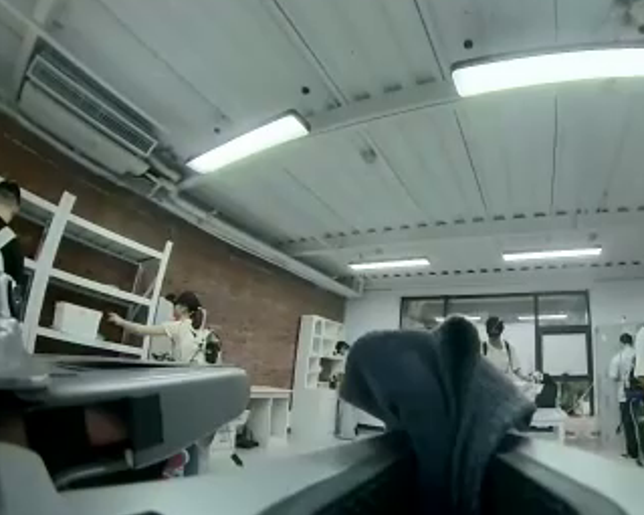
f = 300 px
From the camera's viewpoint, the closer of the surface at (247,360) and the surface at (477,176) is the surface at (477,176).
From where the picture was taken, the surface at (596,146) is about 1.7 m away.
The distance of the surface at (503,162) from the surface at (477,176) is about 0.3 m.
